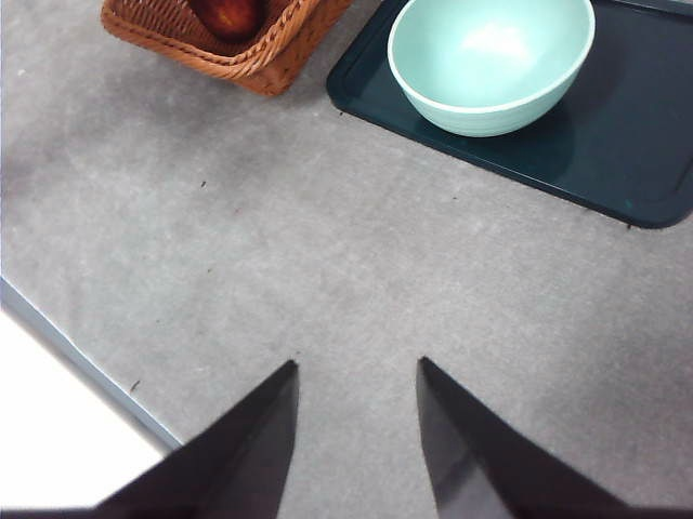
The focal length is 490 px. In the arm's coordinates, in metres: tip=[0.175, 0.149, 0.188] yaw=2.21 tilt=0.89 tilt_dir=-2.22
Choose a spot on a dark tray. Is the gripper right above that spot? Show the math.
Dark tray: at (612, 150)
Where the gripper would land: (452, 448)
Offset right in the image ≈ 0.112 m
Offset up in the image ≈ 0.171 m
Image right, in the arm's axes = (cos(yaw), sin(yaw)) = (cos(2.21), sin(2.21)) = (-0.597, 0.803)
Image up, in the arm's axes = (-sin(yaw), cos(yaw)) = (-0.803, -0.597)
Move = offset right · image right + offset up · image up = 0.112 · (-0.597, 0.803) + 0.171 · (-0.803, -0.597) = (-0.204, -0.012) m
Goal = tip + move = (0.175, 0.149) + (-0.204, -0.012) = (-0.029, 0.137) m
Distance to move = √((-0.204)² + (-0.012)²) = 0.204 m
Lined up (within 0.02 m)? 0.204 ≥ 0.02, so no
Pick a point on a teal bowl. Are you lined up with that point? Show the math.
Teal bowl: at (482, 67)
Where the gripper would land: (452, 448)
Offset right in the image ≈ 0.044 m
Offset up in the image ≈ 0.253 m
Image right, in the arm's axes = (cos(yaw), sin(yaw)) = (cos(2.21), sin(2.21)) = (-0.597, 0.803)
Image up, in the arm's axes = (-sin(yaw), cos(yaw)) = (-0.803, -0.597)
Move = offset right · image right + offset up · image up = 0.044 · (-0.597, 0.803) + 0.253 · (-0.803, -0.597) = (-0.229, -0.116) m
Goal = tip + move = (0.175, 0.149) + (-0.229, -0.116) = (-0.054, 0.033) m
Distance to move = √((-0.229)² + (-0.116)²) = 0.257 m
Lined up (within 0.02 m)? 0.257 ≥ 0.02, so no
